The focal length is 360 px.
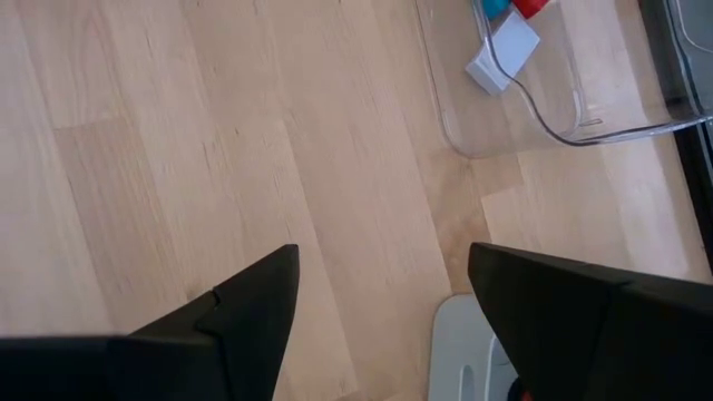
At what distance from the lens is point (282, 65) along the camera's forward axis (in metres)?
0.266

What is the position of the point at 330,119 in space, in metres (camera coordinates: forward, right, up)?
(0.274, -0.019, 0.061)

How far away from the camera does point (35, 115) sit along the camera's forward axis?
0.732 feet

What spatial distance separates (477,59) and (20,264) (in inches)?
13.58

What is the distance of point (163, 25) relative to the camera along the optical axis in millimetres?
246

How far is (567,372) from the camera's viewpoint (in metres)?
0.067

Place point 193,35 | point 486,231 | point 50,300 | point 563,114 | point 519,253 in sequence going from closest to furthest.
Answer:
point 519,253, point 50,300, point 193,35, point 486,231, point 563,114

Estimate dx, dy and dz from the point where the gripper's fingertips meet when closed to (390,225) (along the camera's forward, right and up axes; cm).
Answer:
(17.3, 1.7, -0.1)

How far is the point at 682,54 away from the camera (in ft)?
1.191

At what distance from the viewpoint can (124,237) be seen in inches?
9.14

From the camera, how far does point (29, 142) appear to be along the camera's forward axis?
0.221 metres

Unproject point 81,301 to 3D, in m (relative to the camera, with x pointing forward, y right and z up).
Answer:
(0.224, -0.171, -0.063)

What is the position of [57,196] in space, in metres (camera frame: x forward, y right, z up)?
(0.224, -0.186, 0.002)

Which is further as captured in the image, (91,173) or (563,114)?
(563,114)

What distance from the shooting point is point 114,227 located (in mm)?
231

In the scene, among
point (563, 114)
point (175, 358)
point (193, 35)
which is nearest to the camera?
point (175, 358)

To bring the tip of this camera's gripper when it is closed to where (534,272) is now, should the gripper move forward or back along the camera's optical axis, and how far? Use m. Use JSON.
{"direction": "back", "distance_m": 0.032}

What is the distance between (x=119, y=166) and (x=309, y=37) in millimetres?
161

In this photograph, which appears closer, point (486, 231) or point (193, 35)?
point (193, 35)

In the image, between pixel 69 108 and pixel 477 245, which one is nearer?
pixel 477 245

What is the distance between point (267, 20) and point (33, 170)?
18.2 centimetres

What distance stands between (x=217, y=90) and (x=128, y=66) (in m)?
0.057

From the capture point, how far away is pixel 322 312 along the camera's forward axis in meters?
0.264

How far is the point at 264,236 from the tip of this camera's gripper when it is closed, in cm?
16.5

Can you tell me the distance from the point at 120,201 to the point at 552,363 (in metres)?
0.252

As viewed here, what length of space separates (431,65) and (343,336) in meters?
0.227

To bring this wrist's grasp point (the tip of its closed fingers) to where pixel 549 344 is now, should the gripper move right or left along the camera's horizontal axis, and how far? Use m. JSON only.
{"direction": "right", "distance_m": 0.028}
